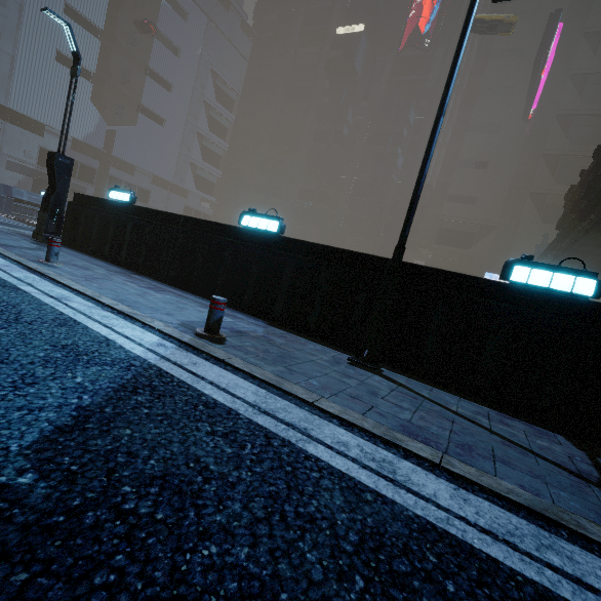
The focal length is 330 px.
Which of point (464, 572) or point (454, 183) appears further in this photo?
point (454, 183)

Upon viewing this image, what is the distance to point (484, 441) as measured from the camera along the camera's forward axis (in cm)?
363

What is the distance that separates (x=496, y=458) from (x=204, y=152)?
3023 inches

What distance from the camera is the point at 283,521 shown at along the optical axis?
165 cm

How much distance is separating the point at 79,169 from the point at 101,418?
2423 inches

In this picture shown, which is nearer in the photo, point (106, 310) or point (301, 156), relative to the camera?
point (106, 310)

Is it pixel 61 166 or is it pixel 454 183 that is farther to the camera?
pixel 454 183

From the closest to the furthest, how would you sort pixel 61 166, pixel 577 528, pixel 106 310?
pixel 577 528 < pixel 106 310 < pixel 61 166

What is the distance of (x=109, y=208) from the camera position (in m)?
11.0

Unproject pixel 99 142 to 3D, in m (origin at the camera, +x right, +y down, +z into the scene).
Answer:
(-31.46, -24.70, 51.41)

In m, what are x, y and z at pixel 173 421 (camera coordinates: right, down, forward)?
(-0.91, 0.86, 2.30)

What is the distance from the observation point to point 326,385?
13.4 feet

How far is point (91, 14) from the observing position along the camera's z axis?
46.6 m

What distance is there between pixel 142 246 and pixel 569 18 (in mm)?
75291

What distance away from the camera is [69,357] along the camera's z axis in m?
2.86

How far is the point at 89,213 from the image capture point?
11252 mm

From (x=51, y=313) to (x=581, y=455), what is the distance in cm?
672

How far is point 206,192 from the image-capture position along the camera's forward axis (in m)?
72.3

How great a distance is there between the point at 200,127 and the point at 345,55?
30659 mm

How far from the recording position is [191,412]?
2.48m

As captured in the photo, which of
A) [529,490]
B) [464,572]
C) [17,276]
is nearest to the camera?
[464,572]

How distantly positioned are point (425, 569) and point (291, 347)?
13.7 ft

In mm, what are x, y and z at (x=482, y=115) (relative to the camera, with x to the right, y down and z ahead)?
(30736, -31289, 57458)
